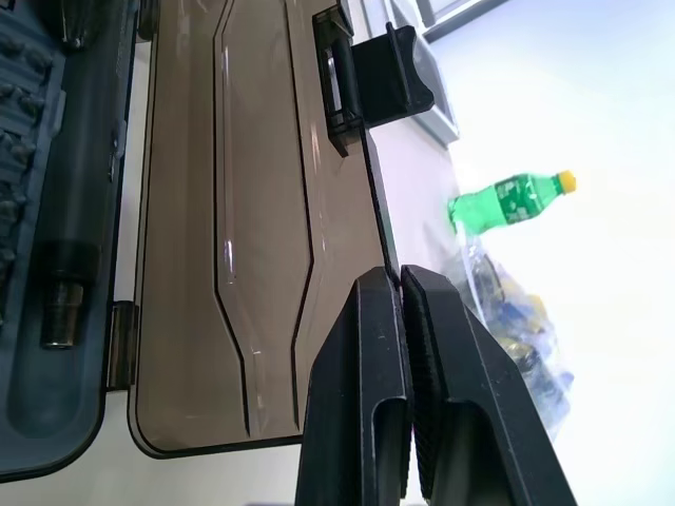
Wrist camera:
<question>For the lid @ (253, 241) and pixel (147, 132), which is farther from the camera?</question>
<answer>Pixel (147, 132)</answer>
<question>The lid @ (253, 241) is how far from pixel (423, 289)?</question>
<answer>78 millimetres</answer>
<question>Of pixel (244, 376) and pixel (423, 289), which sits deeper in the scene?</question>
<answer>Pixel (244, 376)</answer>
<question>Pixel (228, 27) to pixel (109, 328), how far?</question>
<answer>122 millimetres</answer>
<question>how far is it pixel (18, 32) to pixel (147, 132)</question>
<answer>56 millimetres</answer>
<question>Depth of pixel (109, 328) from the viewer?</question>
<answer>143 millimetres</answer>
